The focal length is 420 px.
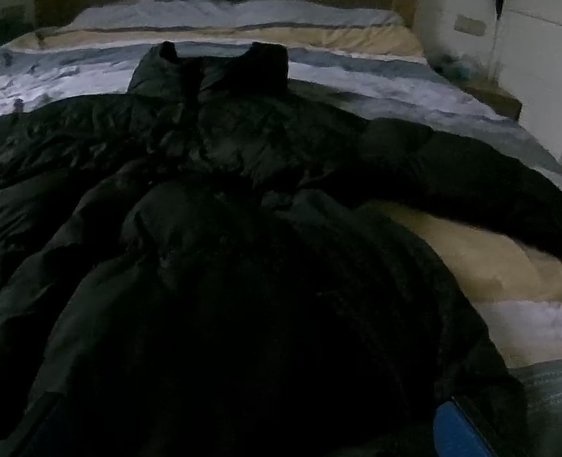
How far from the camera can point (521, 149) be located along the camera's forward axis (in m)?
0.755

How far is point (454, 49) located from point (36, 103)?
1.944m

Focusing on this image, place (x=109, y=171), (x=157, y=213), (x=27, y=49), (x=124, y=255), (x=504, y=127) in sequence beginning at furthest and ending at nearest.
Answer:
(x=27, y=49) → (x=504, y=127) → (x=109, y=171) → (x=157, y=213) → (x=124, y=255)

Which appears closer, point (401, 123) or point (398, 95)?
point (401, 123)

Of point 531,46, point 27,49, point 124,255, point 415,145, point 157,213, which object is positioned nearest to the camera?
point 124,255

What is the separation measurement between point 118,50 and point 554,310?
4.459ft

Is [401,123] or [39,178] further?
[401,123]

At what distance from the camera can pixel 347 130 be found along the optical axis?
56.1cm

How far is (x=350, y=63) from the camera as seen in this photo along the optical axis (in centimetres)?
123.7

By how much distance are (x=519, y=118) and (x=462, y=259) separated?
5.712 ft

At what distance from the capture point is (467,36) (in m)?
1.888

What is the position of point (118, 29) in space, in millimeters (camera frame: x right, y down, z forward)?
(-635, -821, 1484)

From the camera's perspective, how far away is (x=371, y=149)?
1.655 ft

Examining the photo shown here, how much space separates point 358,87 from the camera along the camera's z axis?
0.945m

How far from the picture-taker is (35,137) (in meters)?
0.446

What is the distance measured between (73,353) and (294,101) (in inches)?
20.91

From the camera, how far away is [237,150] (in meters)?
0.427

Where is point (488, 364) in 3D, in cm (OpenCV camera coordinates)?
(14.0, 8.6, 24.7)

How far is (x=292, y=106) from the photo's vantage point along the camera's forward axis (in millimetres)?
617

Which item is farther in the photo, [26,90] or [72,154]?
[26,90]

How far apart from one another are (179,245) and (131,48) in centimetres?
121.9

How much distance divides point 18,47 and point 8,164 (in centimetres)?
130.5

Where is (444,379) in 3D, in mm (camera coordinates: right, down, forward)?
(104, 91, 238)
